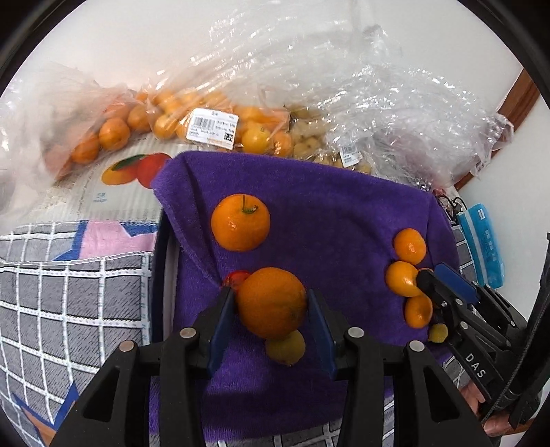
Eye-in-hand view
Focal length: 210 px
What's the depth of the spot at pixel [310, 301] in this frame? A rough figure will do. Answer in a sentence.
Seen from the camera, the spot at pixel [310, 301] lies at a depth of 11 centimetres.
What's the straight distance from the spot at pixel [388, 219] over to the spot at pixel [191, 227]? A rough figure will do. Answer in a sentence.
The actual distance between the spot at pixel [388, 219] and the spot at pixel [191, 227] is close to 21 centimetres.
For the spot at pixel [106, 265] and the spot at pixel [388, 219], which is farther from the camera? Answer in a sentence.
Of the spot at pixel [106, 265] and the spot at pixel [388, 219], the one with the larger depth is the spot at pixel [388, 219].
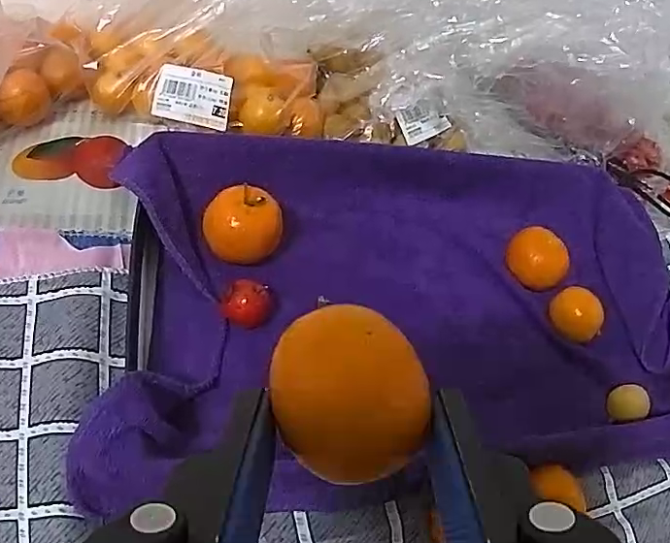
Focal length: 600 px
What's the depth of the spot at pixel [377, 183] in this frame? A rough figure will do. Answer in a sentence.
Seen from the camera, the spot at pixel [377, 183] lies at a depth of 38 centimetres.
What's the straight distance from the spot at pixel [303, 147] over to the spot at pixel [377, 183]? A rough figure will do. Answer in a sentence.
The actual distance between the spot at pixel [303, 147] and the spot at pixel [377, 183] is close to 5 centimetres.
